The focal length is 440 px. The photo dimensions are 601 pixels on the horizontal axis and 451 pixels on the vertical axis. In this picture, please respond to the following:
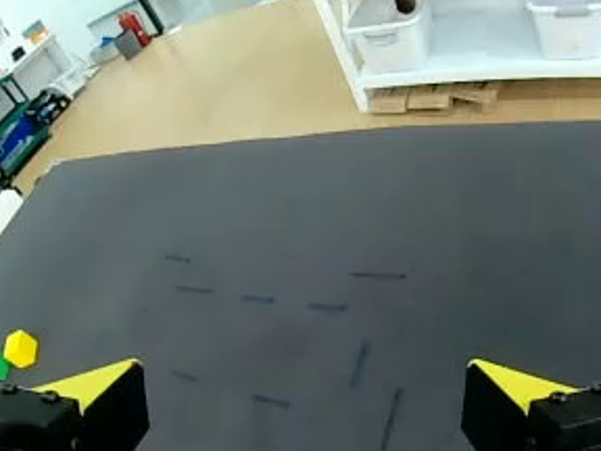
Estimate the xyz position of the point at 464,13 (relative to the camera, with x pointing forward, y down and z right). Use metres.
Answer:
(1.615, -0.893, 0.684)

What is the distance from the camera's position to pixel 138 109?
2950 mm

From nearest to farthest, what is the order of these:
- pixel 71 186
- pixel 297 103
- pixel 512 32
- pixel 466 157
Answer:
pixel 466 157 < pixel 71 186 < pixel 512 32 < pixel 297 103

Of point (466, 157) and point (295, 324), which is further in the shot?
point (466, 157)

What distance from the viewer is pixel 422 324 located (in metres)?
0.299

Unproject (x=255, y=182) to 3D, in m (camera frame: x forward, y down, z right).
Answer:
(0.488, -0.047, -0.050)

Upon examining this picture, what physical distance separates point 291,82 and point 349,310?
2.083 m

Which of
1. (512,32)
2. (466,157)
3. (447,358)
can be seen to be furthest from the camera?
(512,32)

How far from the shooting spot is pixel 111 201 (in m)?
0.604

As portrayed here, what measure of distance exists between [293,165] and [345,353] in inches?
9.34

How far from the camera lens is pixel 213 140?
217.8 centimetres

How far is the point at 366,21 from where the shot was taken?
1.540 m

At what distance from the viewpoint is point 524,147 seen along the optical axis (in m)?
0.364

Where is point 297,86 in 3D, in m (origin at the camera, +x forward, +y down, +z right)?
(2.197, -0.714, -0.020)

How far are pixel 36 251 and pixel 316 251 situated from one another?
490 millimetres

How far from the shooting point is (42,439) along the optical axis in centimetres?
6.6

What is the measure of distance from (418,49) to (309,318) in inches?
54.66

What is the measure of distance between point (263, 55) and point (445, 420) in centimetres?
271.7

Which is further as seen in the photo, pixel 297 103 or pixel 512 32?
pixel 297 103

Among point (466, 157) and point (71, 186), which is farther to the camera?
point (71, 186)

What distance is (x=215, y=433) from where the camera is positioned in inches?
11.96

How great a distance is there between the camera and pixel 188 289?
1.372 feet
